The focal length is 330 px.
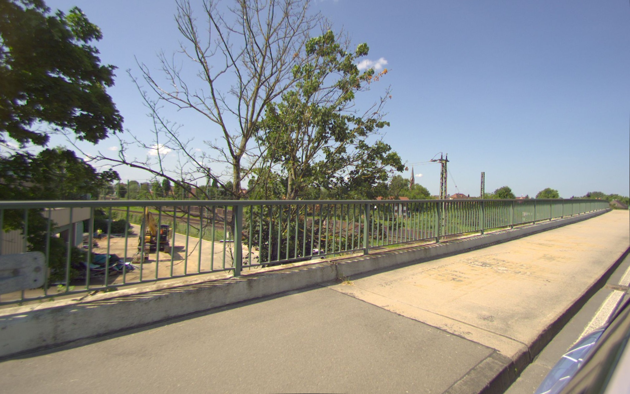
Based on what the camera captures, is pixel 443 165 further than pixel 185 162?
Yes

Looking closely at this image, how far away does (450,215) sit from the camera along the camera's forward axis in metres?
7.60

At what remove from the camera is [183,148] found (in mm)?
6981

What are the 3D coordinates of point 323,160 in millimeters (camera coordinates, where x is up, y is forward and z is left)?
(945, 9718, -370)

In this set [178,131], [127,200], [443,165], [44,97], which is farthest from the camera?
[443,165]

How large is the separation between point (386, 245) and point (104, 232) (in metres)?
48.2

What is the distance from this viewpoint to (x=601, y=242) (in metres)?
9.12

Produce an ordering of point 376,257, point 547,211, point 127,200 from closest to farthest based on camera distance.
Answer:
point 127,200 < point 547,211 < point 376,257

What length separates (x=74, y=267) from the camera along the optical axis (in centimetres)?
3200

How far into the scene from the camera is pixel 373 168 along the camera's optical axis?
953 cm

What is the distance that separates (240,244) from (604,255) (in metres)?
8.46

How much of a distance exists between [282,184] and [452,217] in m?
4.83

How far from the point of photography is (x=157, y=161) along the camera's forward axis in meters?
8.05

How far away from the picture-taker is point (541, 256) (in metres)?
7.03

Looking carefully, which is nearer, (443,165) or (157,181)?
(157,181)

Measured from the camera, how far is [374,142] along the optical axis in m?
9.31

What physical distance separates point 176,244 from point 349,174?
4577 cm

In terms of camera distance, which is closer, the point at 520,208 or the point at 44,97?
the point at 44,97

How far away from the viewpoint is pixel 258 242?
895cm

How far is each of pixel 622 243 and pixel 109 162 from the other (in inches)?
531

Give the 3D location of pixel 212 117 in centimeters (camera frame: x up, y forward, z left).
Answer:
(190, 849, 257)

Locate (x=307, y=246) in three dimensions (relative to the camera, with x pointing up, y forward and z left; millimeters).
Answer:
(-1626, 10275, 106)

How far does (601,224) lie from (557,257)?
1086cm
